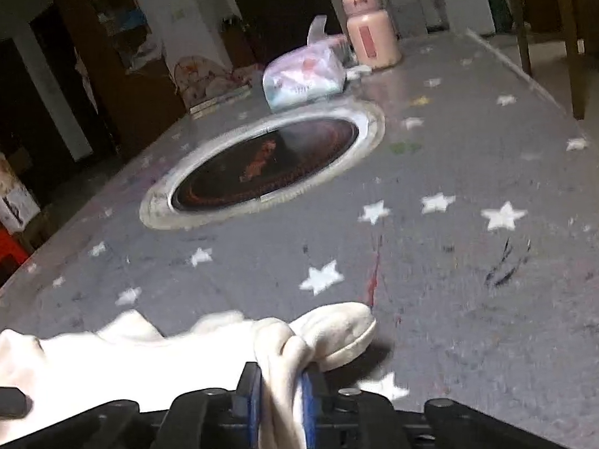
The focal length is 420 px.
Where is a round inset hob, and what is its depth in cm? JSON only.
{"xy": [265, 164], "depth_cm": 47.4}
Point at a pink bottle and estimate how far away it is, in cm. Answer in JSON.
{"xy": [372, 33], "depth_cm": 62.2}
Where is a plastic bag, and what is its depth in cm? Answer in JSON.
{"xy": [0, 186], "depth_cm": 185.0}
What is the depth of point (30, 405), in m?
0.201
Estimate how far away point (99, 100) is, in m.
3.543
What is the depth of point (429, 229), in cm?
26.1
